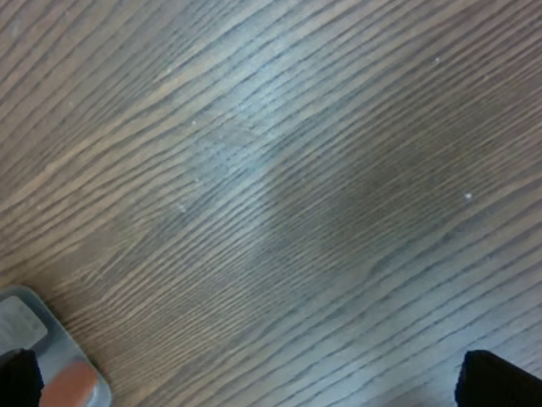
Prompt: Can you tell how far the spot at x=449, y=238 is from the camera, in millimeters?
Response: approximately 265 mm

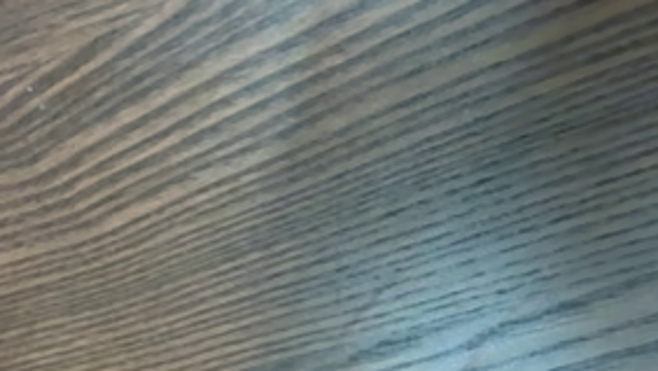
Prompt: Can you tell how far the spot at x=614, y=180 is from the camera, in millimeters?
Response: approximately 159 mm

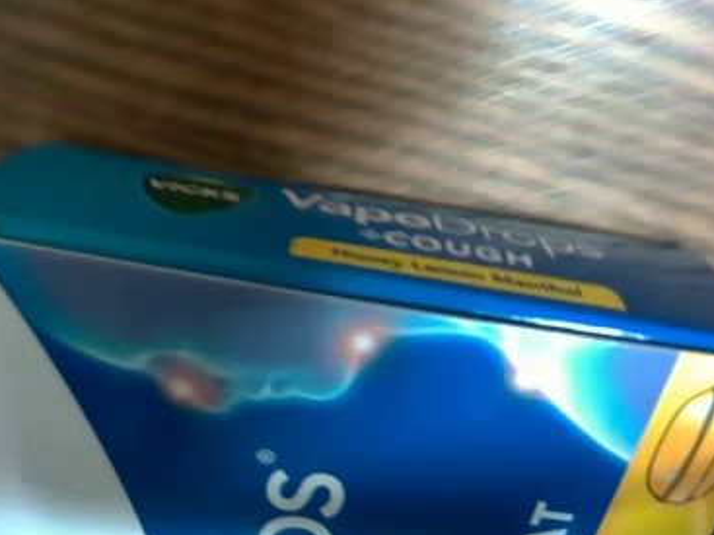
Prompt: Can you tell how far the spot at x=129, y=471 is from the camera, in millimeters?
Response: approximately 63 mm

